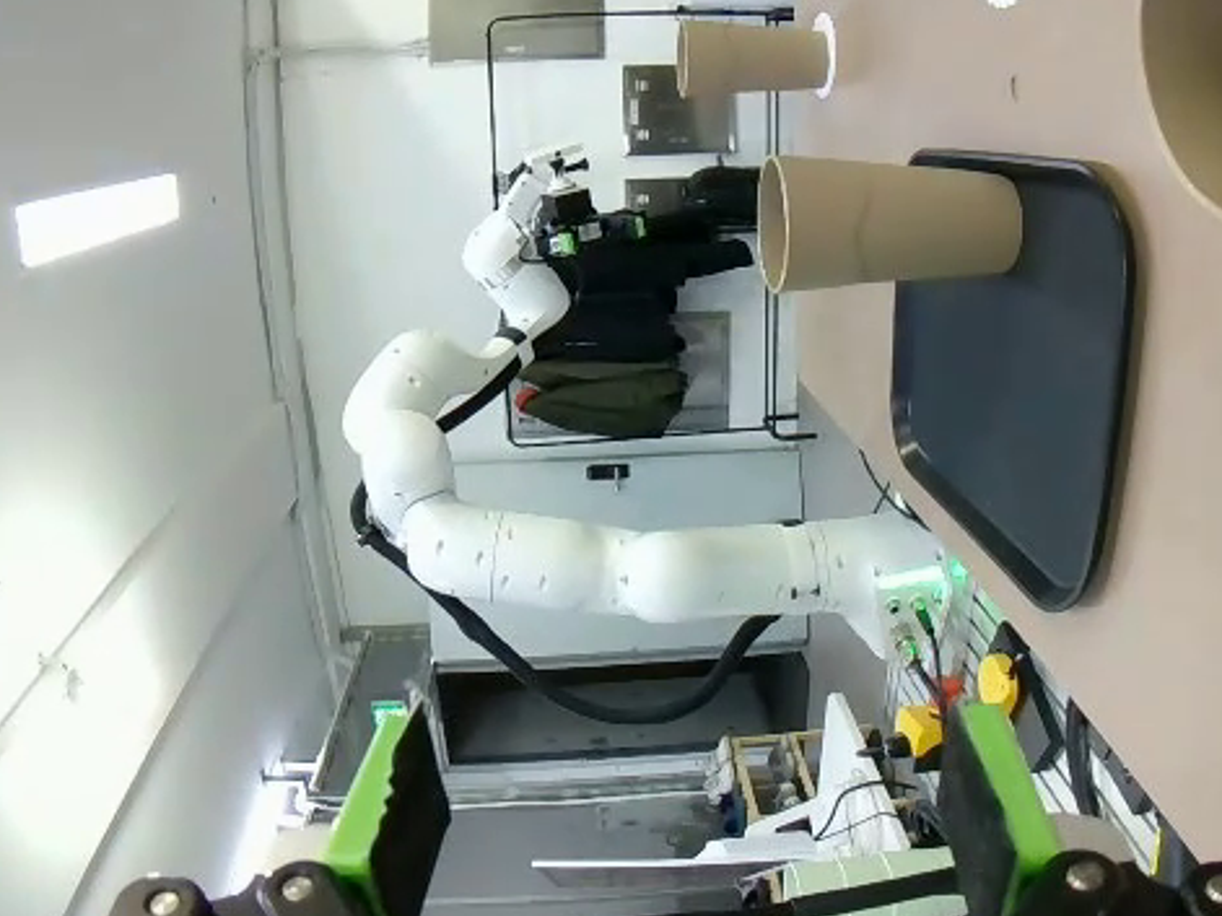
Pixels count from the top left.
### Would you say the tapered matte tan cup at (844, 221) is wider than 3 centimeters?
yes

